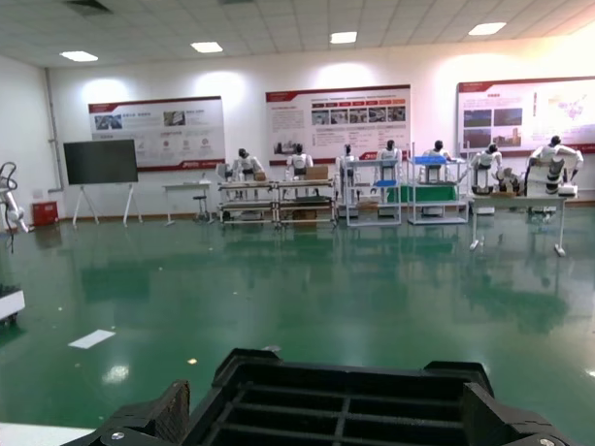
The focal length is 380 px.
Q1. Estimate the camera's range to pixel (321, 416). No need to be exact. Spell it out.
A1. Forty-four centimetres.

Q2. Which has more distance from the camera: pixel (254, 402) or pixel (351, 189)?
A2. Pixel (351, 189).

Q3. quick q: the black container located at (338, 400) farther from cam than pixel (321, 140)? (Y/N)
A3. N.

